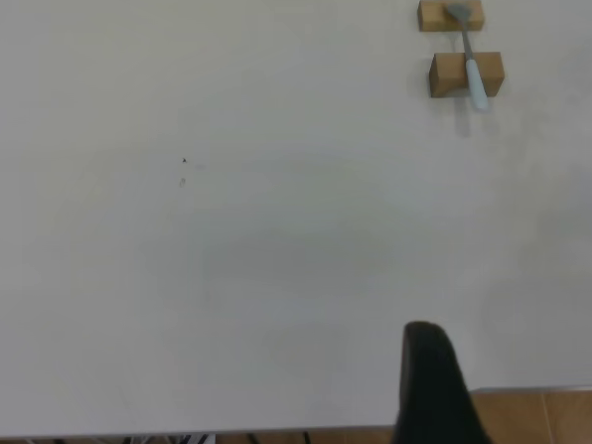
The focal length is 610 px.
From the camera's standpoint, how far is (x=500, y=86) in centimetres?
57.8

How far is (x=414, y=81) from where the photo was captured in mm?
583

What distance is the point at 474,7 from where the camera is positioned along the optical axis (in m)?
0.603

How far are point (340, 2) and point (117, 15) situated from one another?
225 mm

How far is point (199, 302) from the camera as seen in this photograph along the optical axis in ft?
1.607

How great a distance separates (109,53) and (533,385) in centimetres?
48.4

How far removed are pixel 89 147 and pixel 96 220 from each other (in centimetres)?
7.5

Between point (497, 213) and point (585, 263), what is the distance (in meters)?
0.081

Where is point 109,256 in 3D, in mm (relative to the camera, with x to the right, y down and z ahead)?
(-154, 29, 509)

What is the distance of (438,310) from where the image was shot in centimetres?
48.4

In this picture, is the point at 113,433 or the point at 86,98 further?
the point at 86,98

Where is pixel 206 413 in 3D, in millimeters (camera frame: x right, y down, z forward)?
(-66, 142, 453)

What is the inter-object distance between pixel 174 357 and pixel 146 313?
0.141 feet

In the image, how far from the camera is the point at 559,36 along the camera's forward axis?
0.604 m

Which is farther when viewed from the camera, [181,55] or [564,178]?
[181,55]

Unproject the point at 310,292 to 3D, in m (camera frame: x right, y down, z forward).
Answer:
(0.012, 0.057, 0.492)

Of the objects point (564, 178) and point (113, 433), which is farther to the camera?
point (564, 178)

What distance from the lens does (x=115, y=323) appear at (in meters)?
0.484

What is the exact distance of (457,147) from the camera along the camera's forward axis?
550 millimetres

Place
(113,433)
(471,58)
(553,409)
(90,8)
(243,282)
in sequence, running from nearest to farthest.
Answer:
1. (113,433)
2. (243,282)
3. (471,58)
4. (90,8)
5. (553,409)

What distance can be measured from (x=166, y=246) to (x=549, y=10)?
448mm

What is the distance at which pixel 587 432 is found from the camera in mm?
1270

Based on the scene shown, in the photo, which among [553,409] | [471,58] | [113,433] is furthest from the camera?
[553,409]
